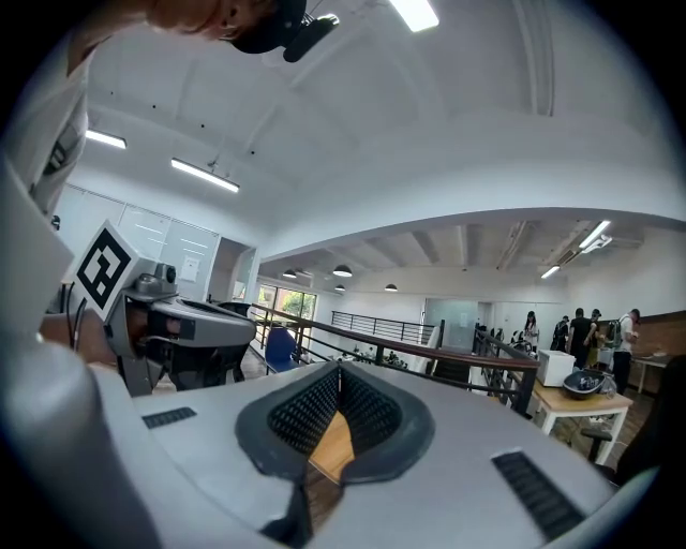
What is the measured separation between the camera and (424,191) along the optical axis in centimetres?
141.3

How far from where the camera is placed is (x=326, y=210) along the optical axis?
2388 mm

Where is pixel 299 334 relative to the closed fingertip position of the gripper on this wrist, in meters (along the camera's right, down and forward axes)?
(-0.615, 0.721, 2.121)

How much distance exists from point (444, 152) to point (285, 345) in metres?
2.96

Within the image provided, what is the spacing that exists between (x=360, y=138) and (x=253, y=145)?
1.86m

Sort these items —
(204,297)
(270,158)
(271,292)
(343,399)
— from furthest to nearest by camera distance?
(271,292)
(204,297)
(270,158)
(343,399)

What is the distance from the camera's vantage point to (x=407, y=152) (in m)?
1.64

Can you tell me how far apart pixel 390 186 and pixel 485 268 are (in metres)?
5.50

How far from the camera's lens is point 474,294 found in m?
4.87

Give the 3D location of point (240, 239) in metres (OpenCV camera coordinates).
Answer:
(-2.295, -0.918, 3.228)

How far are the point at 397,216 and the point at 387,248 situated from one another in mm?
3815

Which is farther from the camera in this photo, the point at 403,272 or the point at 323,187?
the point at 403,272

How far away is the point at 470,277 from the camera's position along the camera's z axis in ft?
16.54

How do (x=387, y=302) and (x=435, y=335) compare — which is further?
(x=387, y=302)

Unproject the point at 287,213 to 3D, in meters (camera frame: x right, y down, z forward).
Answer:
(-1.218, -1.476, 3.333)

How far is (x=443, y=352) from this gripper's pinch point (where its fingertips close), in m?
1.34

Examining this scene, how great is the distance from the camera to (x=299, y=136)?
205.5 cm

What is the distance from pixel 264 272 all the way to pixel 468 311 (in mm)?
7820

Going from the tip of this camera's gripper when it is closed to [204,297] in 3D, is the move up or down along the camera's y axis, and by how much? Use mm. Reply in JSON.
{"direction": "down", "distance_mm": 305}

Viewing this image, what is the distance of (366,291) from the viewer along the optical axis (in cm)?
760.1

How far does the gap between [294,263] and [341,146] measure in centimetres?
493.4

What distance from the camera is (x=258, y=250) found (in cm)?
355.7

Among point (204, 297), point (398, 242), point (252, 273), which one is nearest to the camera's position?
point (204, 297)

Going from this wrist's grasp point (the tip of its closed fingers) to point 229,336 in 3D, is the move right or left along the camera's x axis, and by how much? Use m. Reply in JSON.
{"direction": "left", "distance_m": 0.106}

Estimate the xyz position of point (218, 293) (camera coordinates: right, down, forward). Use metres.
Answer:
(-3.972, 0.408, 4.405)

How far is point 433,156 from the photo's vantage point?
55.55 inches

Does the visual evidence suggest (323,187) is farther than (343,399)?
Yes
